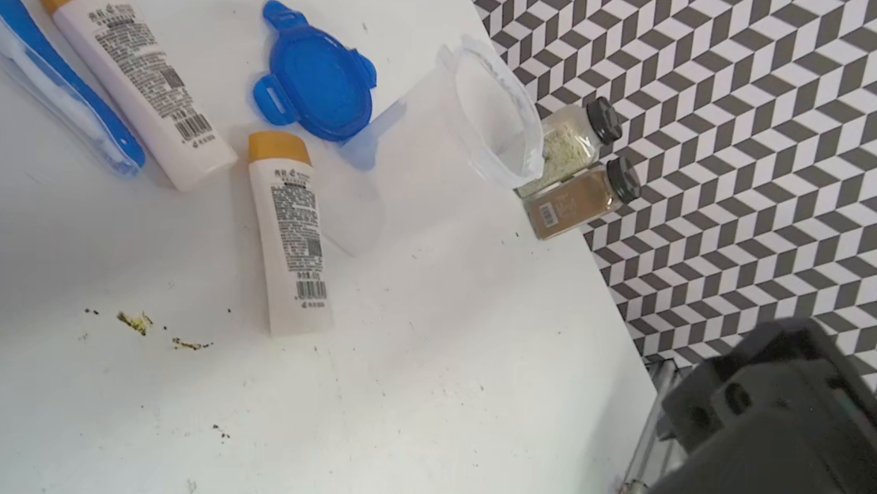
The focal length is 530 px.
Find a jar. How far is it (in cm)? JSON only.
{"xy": [584, 129], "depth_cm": 49.5}
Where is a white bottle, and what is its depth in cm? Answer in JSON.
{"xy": [88, 1], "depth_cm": 28.1}
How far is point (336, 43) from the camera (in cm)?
42.8
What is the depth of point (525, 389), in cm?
45.8
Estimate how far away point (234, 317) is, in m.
0.294
